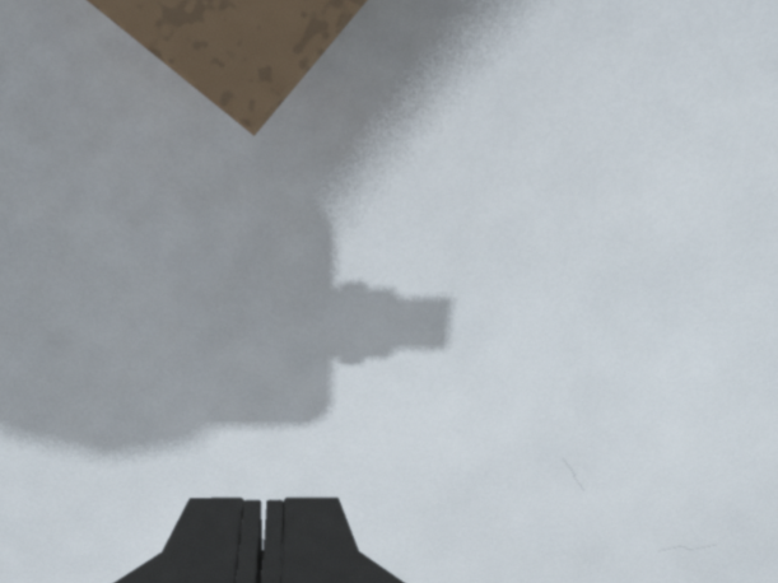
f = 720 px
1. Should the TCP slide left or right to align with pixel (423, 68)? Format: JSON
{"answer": "right"}
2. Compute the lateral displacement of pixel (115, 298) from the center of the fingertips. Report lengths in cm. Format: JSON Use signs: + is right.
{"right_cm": -3.0}
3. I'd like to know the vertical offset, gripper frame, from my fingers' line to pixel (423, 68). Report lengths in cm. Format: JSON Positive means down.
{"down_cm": -4.8}
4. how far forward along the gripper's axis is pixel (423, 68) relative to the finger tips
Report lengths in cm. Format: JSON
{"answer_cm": 5.0}
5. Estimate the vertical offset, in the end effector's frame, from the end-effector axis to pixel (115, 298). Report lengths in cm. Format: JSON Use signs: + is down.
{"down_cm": -0.6}
